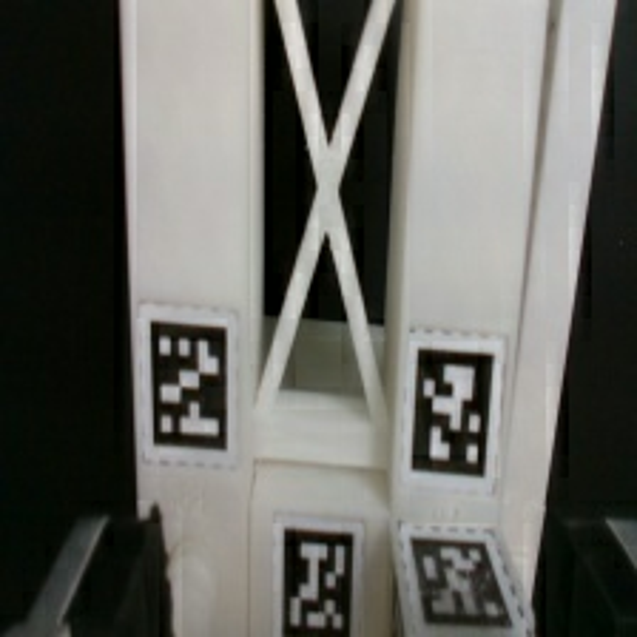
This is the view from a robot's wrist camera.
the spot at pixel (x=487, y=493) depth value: 4.8 inches
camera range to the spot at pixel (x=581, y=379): 8.9 inches
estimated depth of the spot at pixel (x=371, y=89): 8.0 inches
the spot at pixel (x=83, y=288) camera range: 8.6 inches
